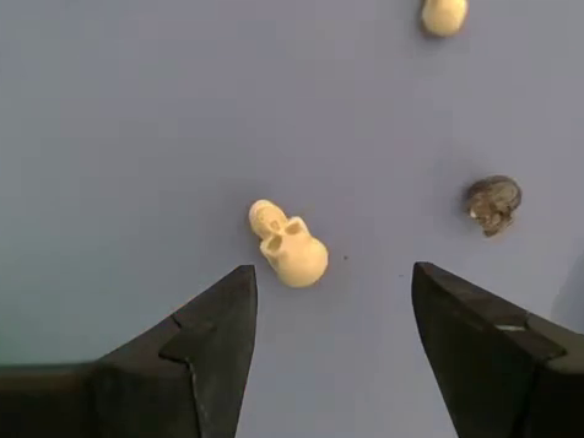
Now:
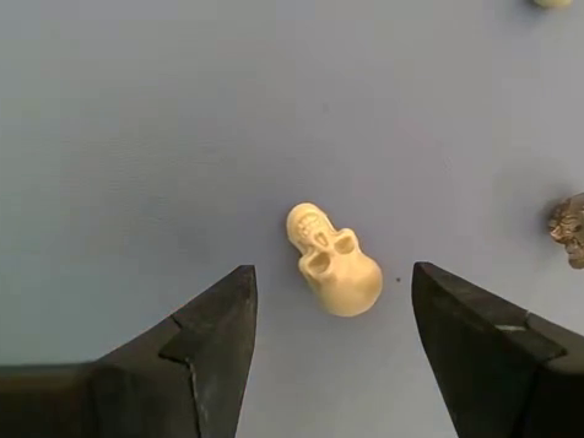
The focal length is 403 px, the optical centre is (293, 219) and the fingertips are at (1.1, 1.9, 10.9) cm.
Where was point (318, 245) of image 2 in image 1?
[272, 230]
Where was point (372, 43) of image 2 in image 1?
[303, 72]
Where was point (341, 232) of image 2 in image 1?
[291, 219]
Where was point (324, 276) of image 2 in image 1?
[278, 254]
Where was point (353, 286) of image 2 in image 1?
[303, 262]
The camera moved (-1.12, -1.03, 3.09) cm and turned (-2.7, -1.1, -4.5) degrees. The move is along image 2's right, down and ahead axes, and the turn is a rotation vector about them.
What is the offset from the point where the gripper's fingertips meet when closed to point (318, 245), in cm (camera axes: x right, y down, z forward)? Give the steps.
Same point in image 1: (272, 230)
Lens distortion: small
With the camera's turn undone = (272, 230) rotated by (2.7, 1.1, 4.5) degrees = (280, 210)
Shift in x = 280 - 318 = -38 px
Pixels from centre = 280 - 293 = -13 px
Depth = (focal length * move right - pixels from centre * move ahead) / shift = (403 * (-1.12) - (-13) * 3.09) / (-38) = (-451.36 - (-40.17)) / (-38) = -411.19 / (-38) = 10.8 cm
Right of the camera = (x - centre x) * depth / focal length = (318 - 293) * 10.8 / 403 = 0.7 cm
Down from the camera = (y - centre y) * depth / focal length = (245 - 219) * 10.8 / 403 = 0.7 cm
Offset = (right, down, depth) - fingertips = (0.7, 0.7, 10.8) - (1.1, 1.9, 10.9) = (-0.4, -1.2, -0.1) cm
Would the fingertips close on that exact spot? maybe
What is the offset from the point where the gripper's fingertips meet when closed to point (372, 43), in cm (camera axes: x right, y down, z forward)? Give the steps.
Same point in image 1: (303, 72)
Lens distortion: small
With the camera's turn undone = (303, 72) rotated by (2.7, 1.1, 4.5) degrees = (323, 52)
Shift in x = 323 - 372 = -49 px
Pixels from centre = 323 - 293 = 30 px
Depth = (focal length * move right - pixels from centre * move ahead) / shift = (403 * (-1.12) - 30 * 3.09) / (-49) = (-451.36 - 92.7) / (-49) = -544.06 / (-49) = 11.1 cm
Right of the camera = (x - centre x) * depth / focal length = (372 - 293) * 11.1 / 403 = 2.2 cm
Down from the camera = (y - centre y) * depth / focal length = (43 - 219) * 11.1 / 403 = -4.8 cm
Offset = (right, down, depth) - fingertips = (2.2, -4.8, 11.1) - (1.1, 1.9, 10.9) = (1.1, -6.7, 0.2) cm
Would the fingertips close on that exact spot? no
